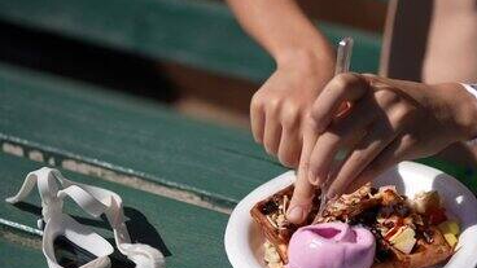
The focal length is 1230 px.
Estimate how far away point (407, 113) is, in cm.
102.2
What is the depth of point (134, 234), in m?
1.079
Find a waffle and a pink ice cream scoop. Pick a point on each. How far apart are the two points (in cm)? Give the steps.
Waffle: at (371, 218), depth ~ 105.6 cm
Pink ice cream scoop: at (332, 251), depth ~ 97.9 cm
Gap in the image plane ~ 4.0 cm
Depth gap = 105.6 - 97.9 = 7.7 cm
Distance = sqrt(gap in the image plane**2 + depth gap**2) = sqrt(4.0**2 + 7.7**2) = 8.7 cm
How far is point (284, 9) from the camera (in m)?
1.262
